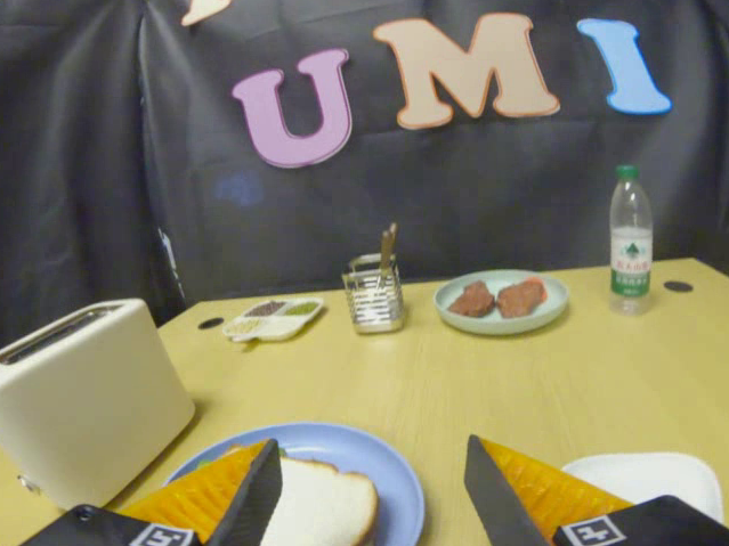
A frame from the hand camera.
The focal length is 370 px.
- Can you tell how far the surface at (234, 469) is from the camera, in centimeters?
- roughly 11.1 cm
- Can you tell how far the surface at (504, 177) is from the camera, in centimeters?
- roughly 76.5 cm
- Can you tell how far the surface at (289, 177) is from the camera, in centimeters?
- roughly 89.3 cm
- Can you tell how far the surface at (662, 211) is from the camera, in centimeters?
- roughly 65.5 cm
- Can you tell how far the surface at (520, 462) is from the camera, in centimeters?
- roughly 11.1 cm
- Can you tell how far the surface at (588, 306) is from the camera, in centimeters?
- roughly 50.7 cm
